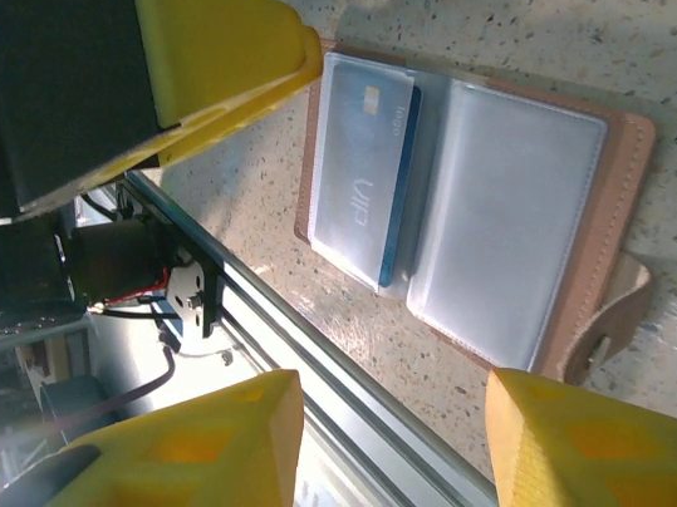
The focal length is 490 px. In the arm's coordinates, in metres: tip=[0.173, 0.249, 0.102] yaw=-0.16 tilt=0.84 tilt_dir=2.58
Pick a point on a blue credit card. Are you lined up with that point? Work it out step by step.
Blue credit card: pixel (366, 173)
Where the gripper would land if it went straight down: (590, 289)
Error right in the picture ≈ -0.095 m
Error up in the picture ≈ 0.031 m
Picture right, in the arm's axes = (cos(yaw), sin(yaw)) = (cos(-0.16), sin(-0.16)) = (0.987, -0.159)
Picture up, in the arm's axes = (-sin(yaw), cos(yaw)) = (0.159, 0.987)
Move = error right × picture right + error up × picture up = -0.095 × (0.987, -0.159) + 0.031 × (0.159, 0.987) = (-0.089, 0.046) m
Target = tip + move = (0.173, 0.249) + (-0.089, 0.046) = (0.084, 0.295) m
Length of the move = √((-0.089)² + 0.046²) = 0.100 m
Lined up (within 0.02 m)? 0.100 ≥ 0.02, so no
